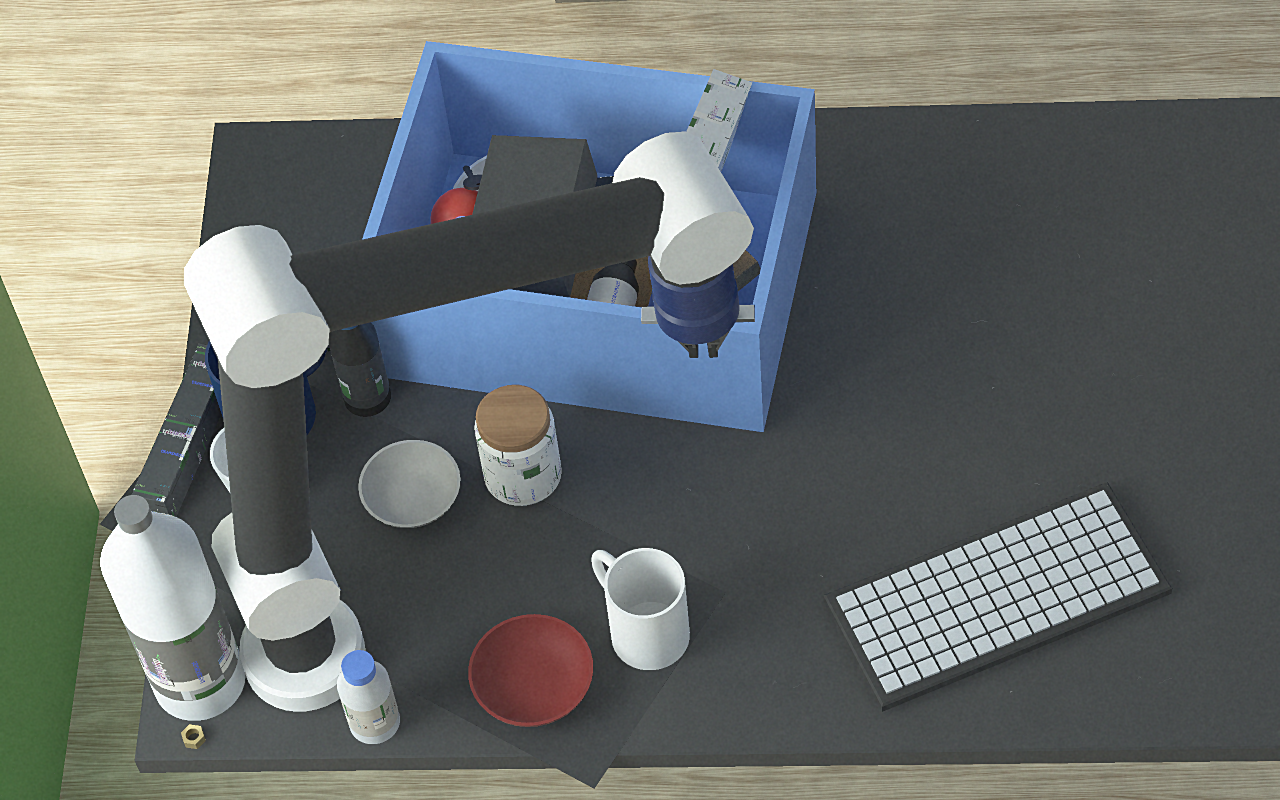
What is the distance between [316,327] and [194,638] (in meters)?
0.45

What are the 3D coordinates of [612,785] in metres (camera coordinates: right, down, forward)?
(-0.034, 0.475, 3.562)

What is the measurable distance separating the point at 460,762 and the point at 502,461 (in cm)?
28.8

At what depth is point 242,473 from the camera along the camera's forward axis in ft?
7.98

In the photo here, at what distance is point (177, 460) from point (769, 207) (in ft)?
2.18

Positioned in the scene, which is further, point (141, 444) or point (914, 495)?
point (141, 444)

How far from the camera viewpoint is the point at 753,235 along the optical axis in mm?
2984

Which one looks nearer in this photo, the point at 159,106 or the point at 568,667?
the point at 568,667

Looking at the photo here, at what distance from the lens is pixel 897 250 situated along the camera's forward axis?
2.97 m

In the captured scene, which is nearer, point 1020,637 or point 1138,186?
point 1020,637

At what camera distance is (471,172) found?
2912mm

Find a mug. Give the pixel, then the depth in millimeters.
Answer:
(645, 606), 2750 millimeters

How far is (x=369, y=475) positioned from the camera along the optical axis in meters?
2.83

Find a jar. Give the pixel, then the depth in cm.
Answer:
(517,445), 273.3 cm

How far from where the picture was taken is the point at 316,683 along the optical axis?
2.69 meters

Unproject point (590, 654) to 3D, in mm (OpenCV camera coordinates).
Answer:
(-46, 237, 2696)

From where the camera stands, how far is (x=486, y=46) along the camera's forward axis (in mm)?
4228

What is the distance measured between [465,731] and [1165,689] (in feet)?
2.13

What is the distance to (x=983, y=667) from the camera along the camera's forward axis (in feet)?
8.82
